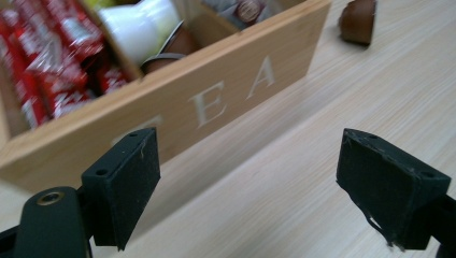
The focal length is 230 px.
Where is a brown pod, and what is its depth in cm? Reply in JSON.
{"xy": [356, 18], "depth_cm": 23.7}
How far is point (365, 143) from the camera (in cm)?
8.1
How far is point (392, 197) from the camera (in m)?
0.070
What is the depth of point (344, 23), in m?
0.247
